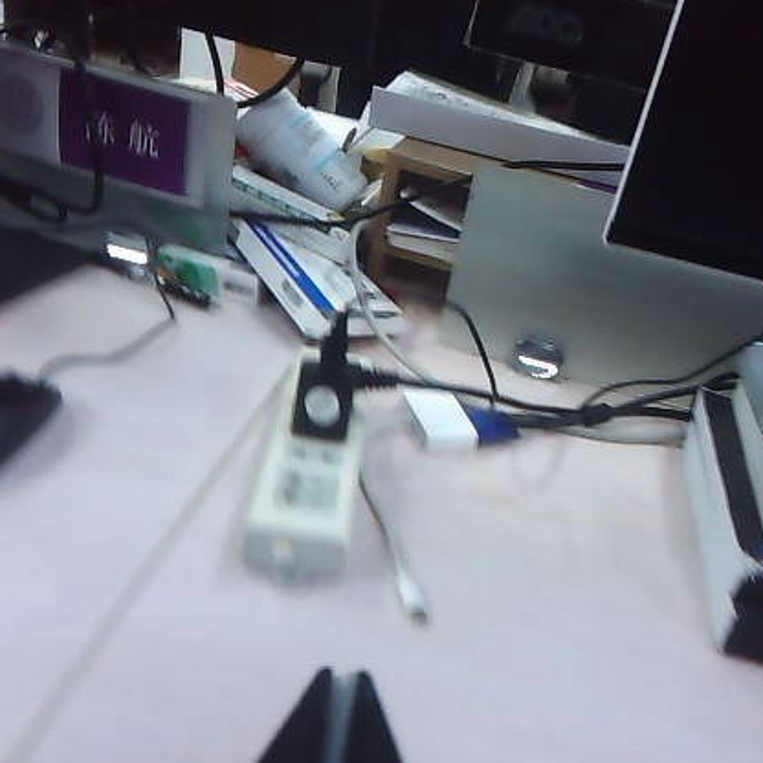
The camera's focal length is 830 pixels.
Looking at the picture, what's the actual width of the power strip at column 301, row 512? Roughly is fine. 5 cm
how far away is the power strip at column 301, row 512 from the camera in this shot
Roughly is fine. 45 cm
